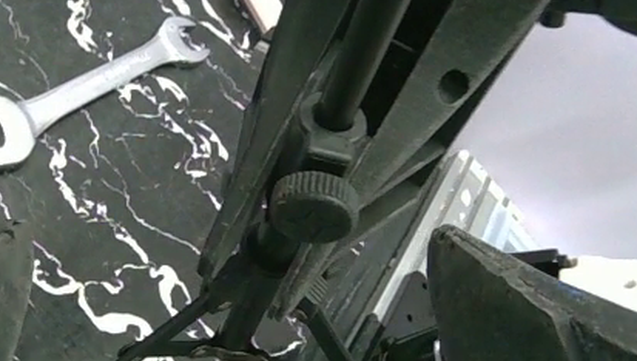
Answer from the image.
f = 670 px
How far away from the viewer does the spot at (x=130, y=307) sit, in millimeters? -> I'd say 383 mm.
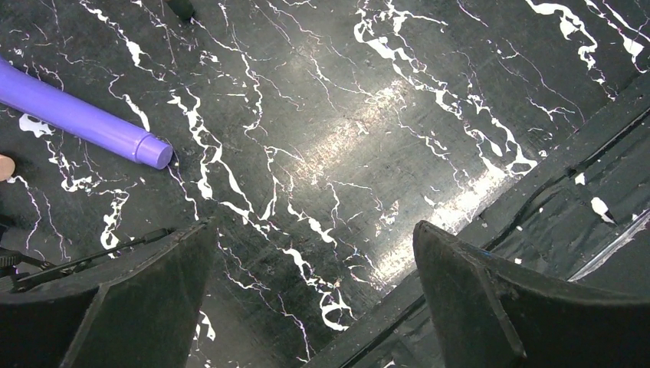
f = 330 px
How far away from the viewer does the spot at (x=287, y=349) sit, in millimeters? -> I'd say 299 mm.
